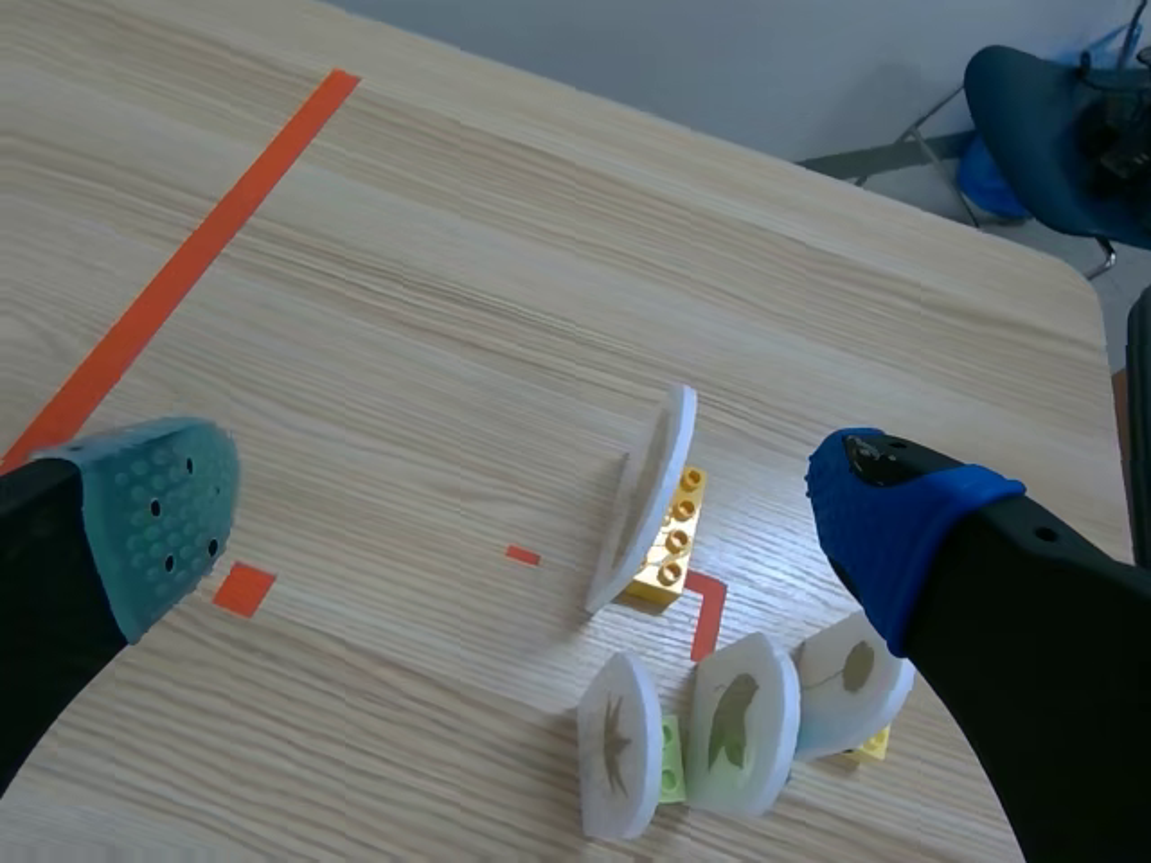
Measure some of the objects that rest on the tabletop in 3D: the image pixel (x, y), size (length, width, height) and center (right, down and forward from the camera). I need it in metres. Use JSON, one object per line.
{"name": "white rounded panel", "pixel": [619, 716], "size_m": [0.057, 0.014, 0.093], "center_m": [0.012, 0.117, 0.258]}
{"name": "white rounded panel", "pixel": [747, 700], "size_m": [0.060, 0.015, 0.090], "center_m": [0.059, 0.114, 0.270]}
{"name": "white rounded panel", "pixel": [651, 471], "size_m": [0.077, 0.015, 0.103], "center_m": [0.023, 0.035, 0.296]}

